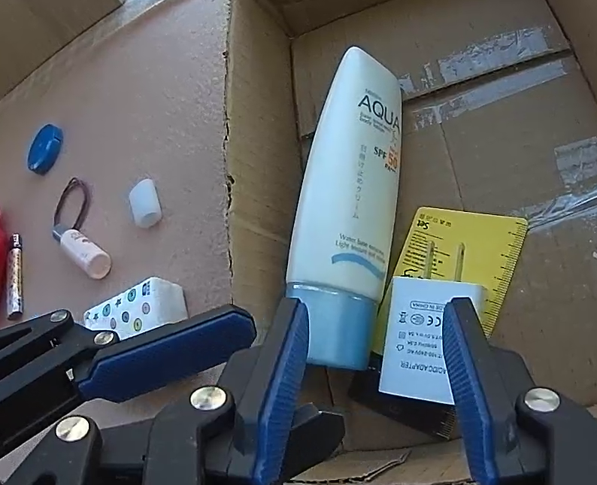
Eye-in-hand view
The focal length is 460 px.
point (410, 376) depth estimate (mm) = 164
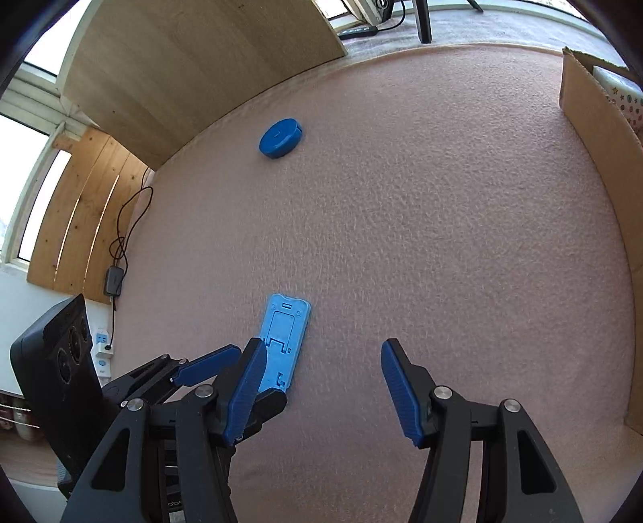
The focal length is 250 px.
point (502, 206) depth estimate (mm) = 119
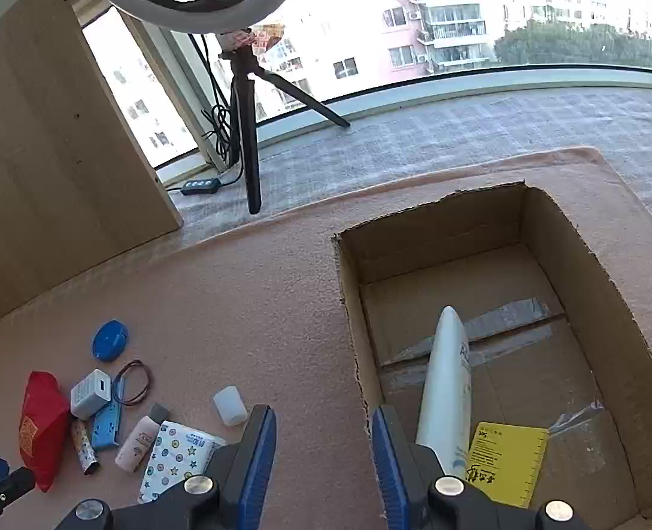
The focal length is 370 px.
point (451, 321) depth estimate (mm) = 225
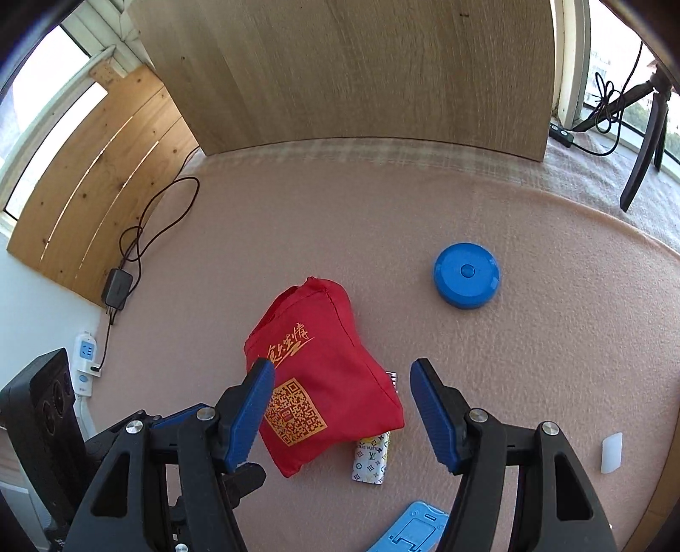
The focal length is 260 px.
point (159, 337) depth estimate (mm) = 275
